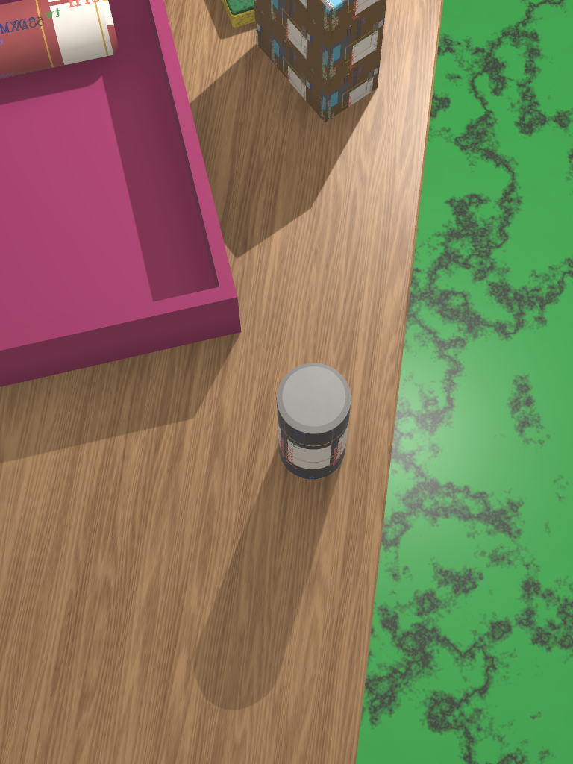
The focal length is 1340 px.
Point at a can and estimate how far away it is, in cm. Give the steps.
Location: (312, 420)
Opposite edges: (277, 421), (348, 421)
Size in the image = 348 − 277 = 71 px
True size ≈ 5.0 cm
Depth = focal length × true size ÷ size in the image = 1340 × 5.0 ÷ 71 = 94.4 cm
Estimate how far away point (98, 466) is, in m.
1.070
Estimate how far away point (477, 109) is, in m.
2.040
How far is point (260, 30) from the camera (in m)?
1.169
